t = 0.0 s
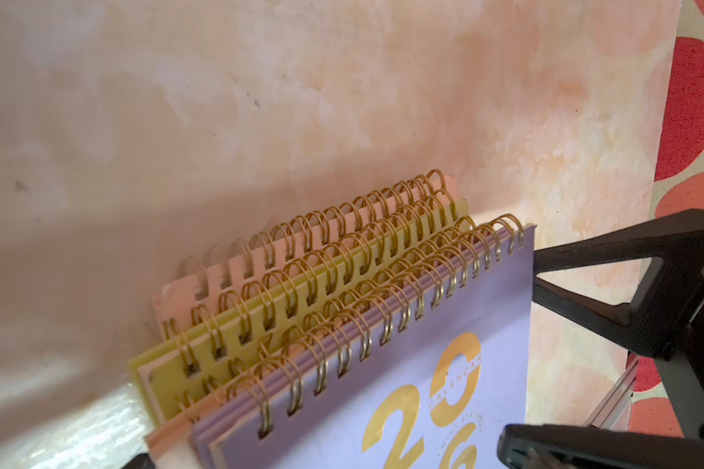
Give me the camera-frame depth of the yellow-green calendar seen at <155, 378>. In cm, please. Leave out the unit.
9.4
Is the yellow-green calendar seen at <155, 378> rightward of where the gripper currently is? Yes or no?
no
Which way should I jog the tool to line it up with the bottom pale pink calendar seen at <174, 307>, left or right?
left
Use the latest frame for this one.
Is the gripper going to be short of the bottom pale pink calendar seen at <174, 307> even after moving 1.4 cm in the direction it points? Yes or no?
yes
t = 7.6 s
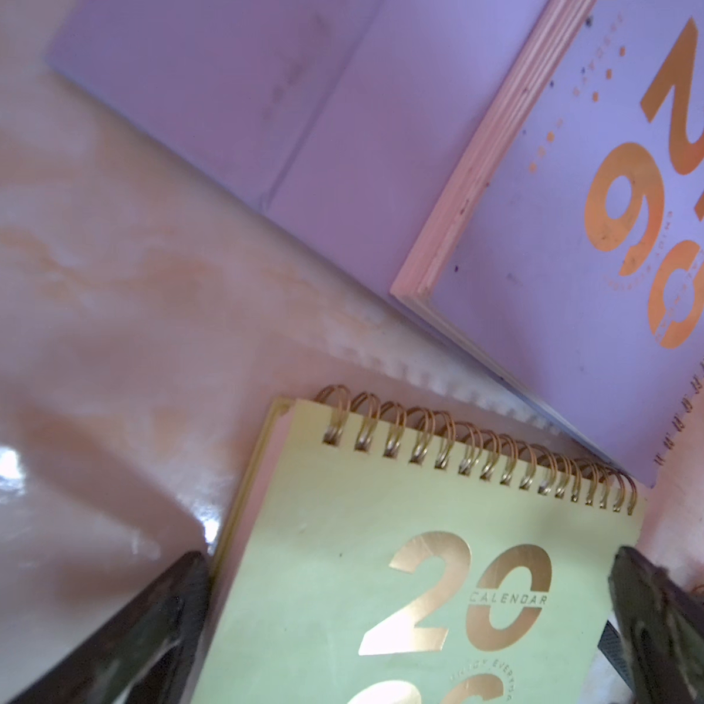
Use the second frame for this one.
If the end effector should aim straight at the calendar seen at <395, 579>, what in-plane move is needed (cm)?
left 0.2 / down 1.5
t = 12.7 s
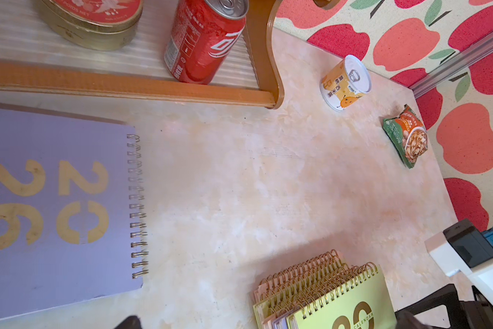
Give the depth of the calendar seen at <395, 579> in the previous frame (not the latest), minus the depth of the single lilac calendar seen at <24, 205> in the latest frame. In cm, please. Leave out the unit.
-8.3
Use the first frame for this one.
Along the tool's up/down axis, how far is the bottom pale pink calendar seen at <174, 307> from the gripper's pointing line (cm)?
up 2.8
